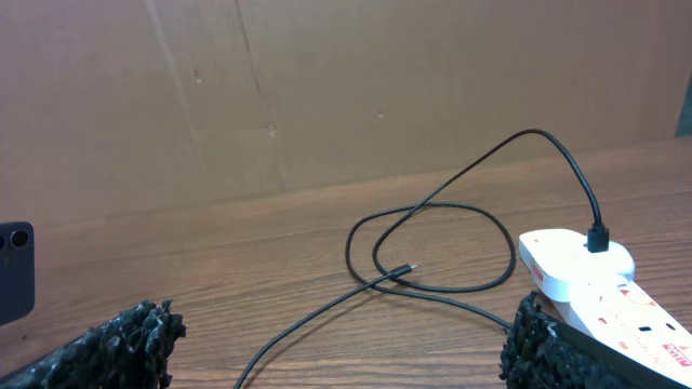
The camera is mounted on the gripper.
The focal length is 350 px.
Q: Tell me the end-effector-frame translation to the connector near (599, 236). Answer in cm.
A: 19.8 cm right, 7.1 cm down, 16.2 cm forward
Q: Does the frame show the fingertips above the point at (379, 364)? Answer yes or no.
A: Yes
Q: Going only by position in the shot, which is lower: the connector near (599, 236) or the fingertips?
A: The fingertips
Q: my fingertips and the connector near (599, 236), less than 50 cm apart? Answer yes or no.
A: Yes
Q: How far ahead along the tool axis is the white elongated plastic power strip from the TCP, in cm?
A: Approx. 13.2 cm
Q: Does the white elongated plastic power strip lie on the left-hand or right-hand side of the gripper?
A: Right
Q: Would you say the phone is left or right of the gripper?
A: Left
